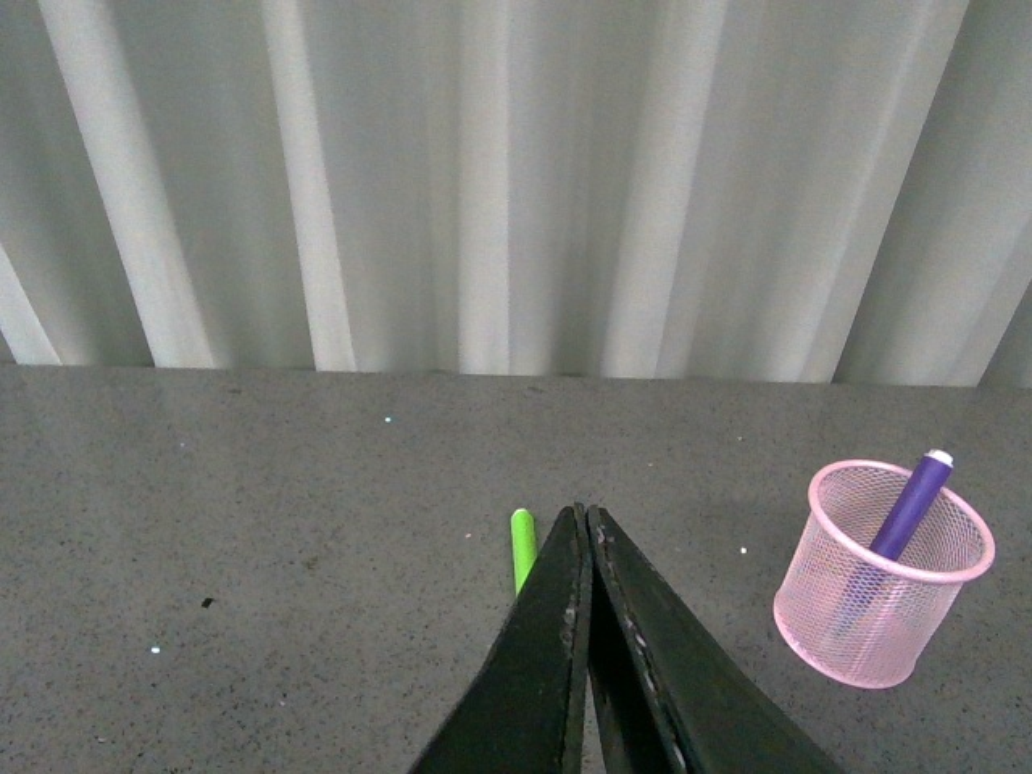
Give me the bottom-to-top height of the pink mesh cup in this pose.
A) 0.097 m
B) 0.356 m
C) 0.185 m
A
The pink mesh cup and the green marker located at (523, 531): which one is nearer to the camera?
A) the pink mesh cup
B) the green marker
A
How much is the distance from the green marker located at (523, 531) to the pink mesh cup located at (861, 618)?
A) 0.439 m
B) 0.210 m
B
